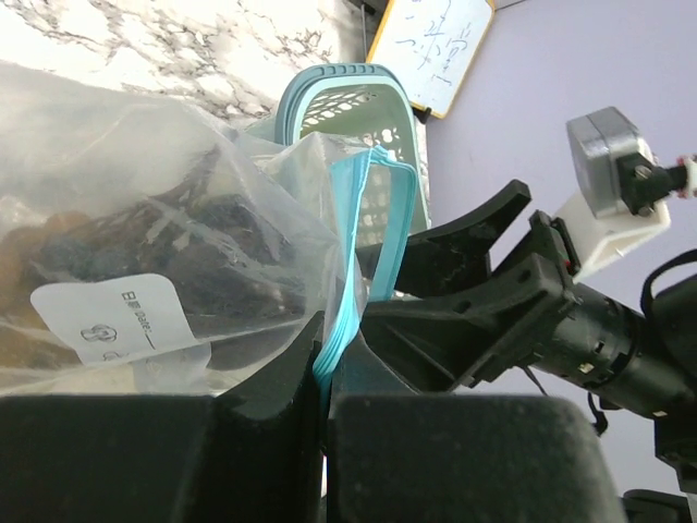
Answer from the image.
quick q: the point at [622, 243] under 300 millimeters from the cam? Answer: yes
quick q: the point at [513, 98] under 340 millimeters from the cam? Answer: no
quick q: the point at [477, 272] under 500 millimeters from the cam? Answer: yes
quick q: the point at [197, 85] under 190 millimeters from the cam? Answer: no
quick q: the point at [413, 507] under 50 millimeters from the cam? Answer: yes
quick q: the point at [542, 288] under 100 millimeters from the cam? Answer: no
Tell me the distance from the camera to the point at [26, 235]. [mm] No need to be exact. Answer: 241 millimeters
